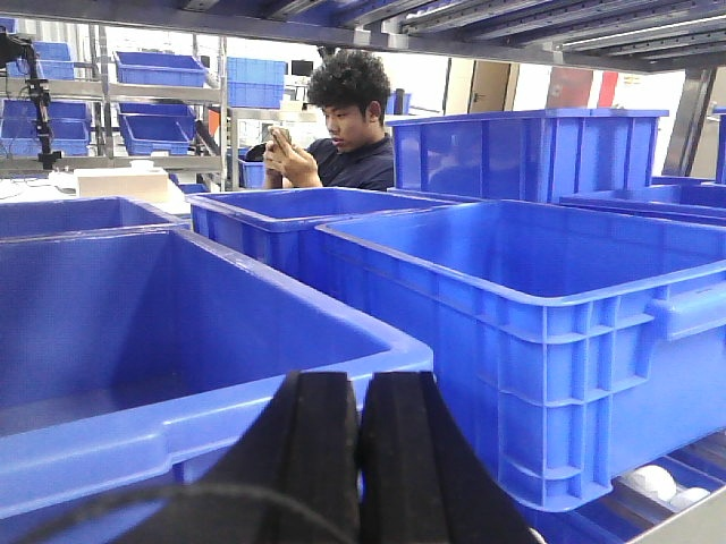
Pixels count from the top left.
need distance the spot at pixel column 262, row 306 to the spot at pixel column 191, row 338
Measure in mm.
200 millimetres
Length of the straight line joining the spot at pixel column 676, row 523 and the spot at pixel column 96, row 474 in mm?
404 millimetres
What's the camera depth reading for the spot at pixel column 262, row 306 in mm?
423 millimetres
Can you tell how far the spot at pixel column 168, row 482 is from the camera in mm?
215 millimetres
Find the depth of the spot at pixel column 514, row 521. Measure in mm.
72 millimetres
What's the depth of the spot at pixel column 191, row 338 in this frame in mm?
589 millimetres
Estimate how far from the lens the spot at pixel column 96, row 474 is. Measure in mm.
199 millimetres
